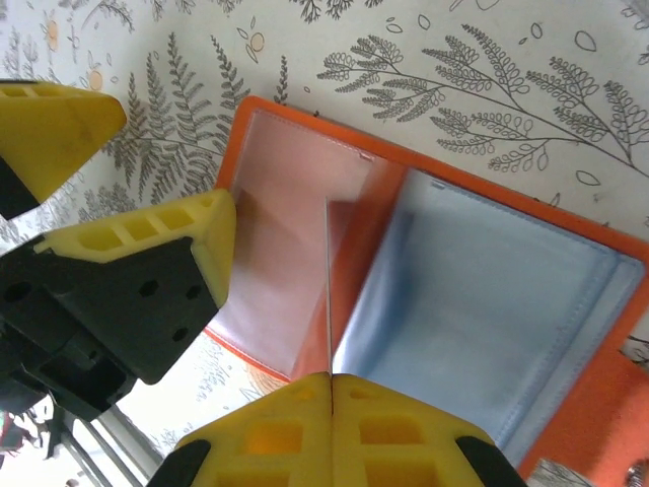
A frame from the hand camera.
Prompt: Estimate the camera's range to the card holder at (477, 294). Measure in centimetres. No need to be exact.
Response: 12 centimetres

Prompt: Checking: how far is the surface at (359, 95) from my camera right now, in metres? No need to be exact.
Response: 0.14 metres

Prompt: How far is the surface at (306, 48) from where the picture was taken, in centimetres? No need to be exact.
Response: 15 centimetres

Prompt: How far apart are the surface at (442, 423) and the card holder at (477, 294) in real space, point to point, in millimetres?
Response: 62 millimetres

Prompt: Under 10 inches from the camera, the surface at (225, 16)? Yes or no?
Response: Yes

